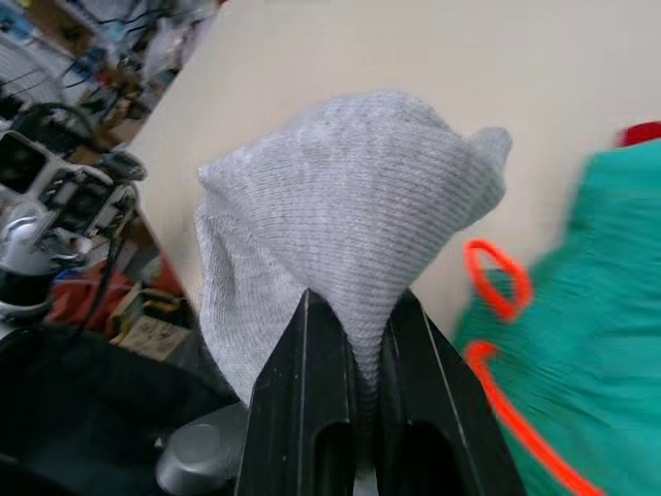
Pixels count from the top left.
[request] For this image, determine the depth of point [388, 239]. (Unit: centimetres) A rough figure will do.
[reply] 7 centimetres.
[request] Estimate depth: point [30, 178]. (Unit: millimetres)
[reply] 339 millimetres.
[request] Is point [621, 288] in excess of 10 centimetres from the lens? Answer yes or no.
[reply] Yes.
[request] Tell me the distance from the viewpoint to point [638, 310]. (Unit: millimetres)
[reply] 152 millimetres.
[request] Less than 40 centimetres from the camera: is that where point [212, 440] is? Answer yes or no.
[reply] No.
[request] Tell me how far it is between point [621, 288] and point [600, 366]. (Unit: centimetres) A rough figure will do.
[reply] 3 centimetres.
